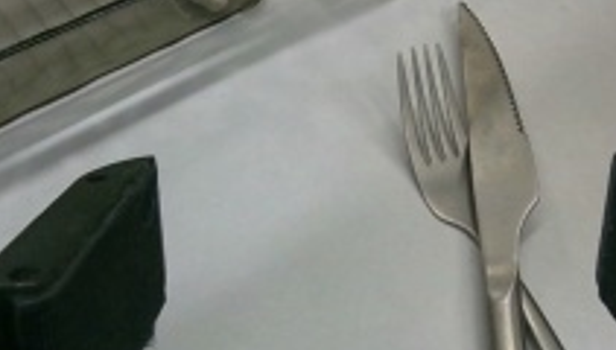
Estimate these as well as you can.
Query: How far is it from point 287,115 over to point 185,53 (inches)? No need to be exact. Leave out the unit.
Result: 2
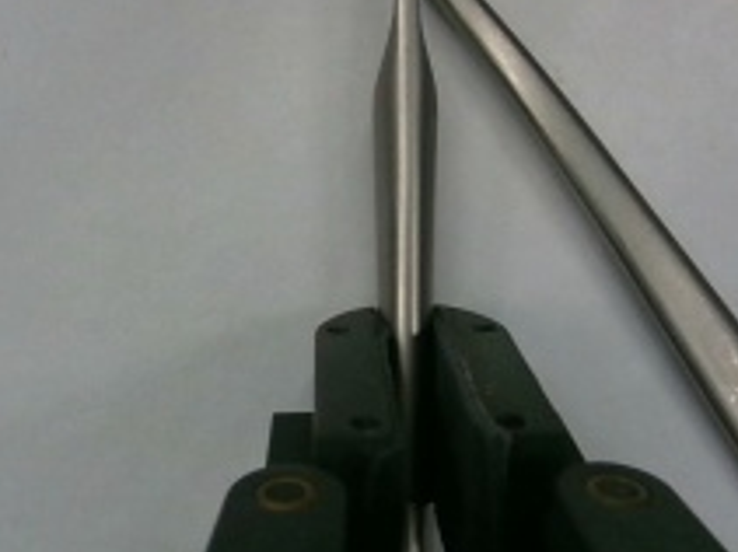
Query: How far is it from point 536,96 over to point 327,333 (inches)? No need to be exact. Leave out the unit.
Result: 2
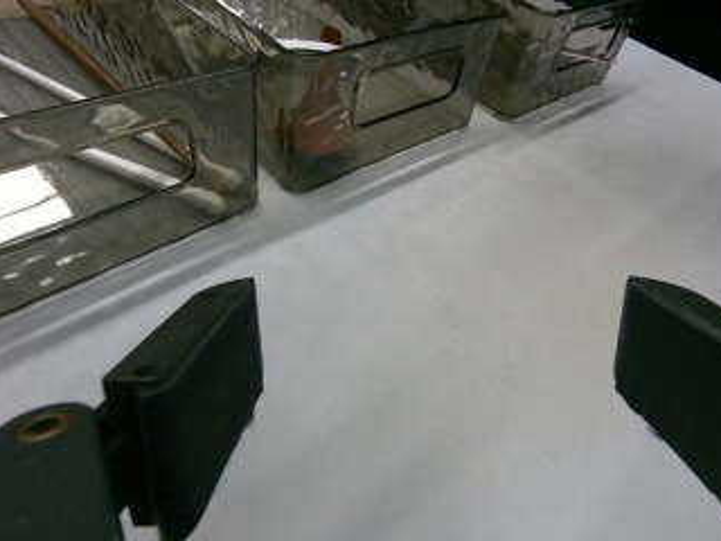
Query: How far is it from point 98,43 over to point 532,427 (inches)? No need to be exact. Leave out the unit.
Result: 14
